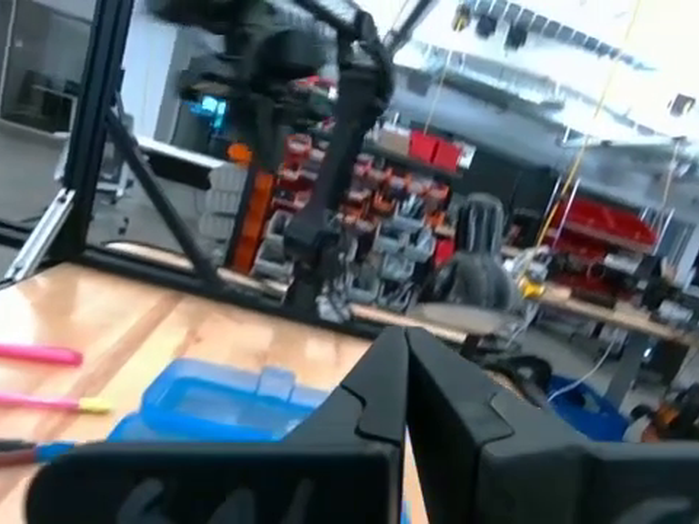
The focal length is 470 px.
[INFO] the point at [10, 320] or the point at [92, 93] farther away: point at [92, 93]
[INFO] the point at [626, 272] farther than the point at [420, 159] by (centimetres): 130.7
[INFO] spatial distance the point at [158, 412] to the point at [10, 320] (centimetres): 24.8
